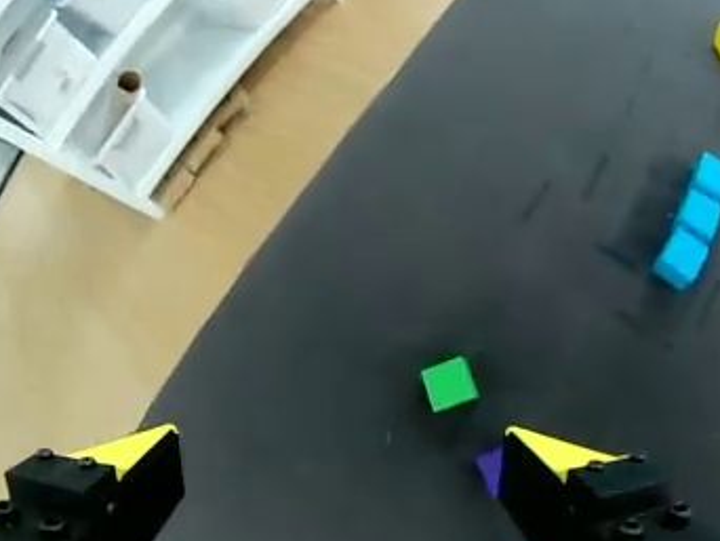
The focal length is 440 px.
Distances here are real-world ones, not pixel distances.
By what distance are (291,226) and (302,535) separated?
0.275 metres

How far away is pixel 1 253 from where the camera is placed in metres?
2.084

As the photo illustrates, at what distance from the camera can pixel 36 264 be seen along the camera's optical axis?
185.8 cm

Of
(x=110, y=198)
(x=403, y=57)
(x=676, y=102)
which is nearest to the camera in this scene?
(x=676, y=102)

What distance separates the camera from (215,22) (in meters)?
1.519

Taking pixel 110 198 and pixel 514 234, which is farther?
pixel 110 198

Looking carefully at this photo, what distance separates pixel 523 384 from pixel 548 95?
24.9 cm

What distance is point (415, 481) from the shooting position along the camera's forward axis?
304 mm

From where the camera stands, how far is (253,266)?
1.332ft

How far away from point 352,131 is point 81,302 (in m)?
1.717

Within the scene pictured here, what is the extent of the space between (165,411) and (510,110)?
1.430 feet

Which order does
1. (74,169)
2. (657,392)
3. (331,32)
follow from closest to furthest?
(657,392), (74,169), (331,32)

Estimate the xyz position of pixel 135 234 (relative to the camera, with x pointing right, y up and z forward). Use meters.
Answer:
(-0.884, 0.143, 1.590)

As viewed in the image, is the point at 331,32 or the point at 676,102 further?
the point at 331,32

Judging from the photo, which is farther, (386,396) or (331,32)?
(331,32)

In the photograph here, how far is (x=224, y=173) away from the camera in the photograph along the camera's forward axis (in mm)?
1494

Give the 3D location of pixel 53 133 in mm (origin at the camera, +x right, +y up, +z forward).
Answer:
(-908, 412, 1045)

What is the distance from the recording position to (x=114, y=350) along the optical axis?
4.832ft

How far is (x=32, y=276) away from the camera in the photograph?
6.044ft

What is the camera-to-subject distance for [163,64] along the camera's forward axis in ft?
5.149

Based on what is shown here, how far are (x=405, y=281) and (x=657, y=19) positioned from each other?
1.259 ft

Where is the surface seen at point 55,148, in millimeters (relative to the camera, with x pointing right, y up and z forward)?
(-918, 375, 1077)

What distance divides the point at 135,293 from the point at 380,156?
55.63 inches
